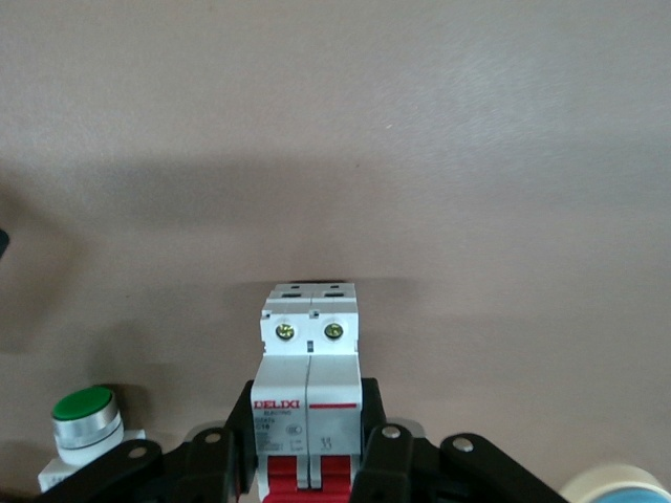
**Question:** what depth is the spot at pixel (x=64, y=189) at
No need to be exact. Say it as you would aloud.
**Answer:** one hundred eighty-four millimetres

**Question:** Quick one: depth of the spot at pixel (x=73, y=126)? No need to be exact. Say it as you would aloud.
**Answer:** one hundred seventy-seven millimetres

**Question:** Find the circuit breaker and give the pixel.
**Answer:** (x=309, y=362)

